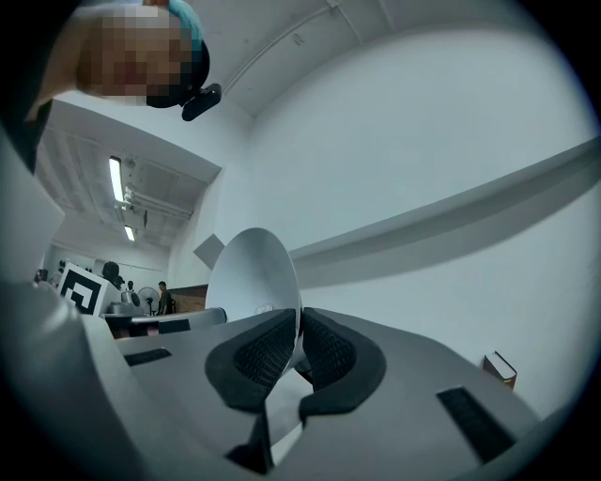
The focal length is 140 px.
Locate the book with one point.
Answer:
(500, 368)

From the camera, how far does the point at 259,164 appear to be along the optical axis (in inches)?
34.68

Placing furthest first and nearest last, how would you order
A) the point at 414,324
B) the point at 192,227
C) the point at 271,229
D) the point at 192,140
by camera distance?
the point at 192,227
the point at 192,140
the point at 271,229
the point at 414,324

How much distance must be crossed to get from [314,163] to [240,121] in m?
1.239

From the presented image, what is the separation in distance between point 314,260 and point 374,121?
65.6 cm

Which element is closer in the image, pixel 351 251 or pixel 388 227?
pixel 388 227

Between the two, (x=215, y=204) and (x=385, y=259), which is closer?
(x=385, y=259)

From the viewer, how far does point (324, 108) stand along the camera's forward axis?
0.633 meters

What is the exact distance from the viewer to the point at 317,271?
2.072ft

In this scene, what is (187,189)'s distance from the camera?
226.2cm

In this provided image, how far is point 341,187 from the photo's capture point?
0.468 metres

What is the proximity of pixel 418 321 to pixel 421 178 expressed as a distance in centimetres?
44.9

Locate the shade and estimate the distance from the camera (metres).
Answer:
(249, 277), 0.159 metres

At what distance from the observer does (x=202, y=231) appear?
0.784 metres

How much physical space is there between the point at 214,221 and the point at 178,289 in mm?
2838

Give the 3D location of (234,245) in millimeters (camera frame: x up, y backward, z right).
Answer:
(-8, -157, -76)

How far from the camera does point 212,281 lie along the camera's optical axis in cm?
16.2

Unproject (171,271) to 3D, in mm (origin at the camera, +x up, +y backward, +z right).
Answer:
(-940, -3145, -3606)

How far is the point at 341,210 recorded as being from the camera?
1.478 ft
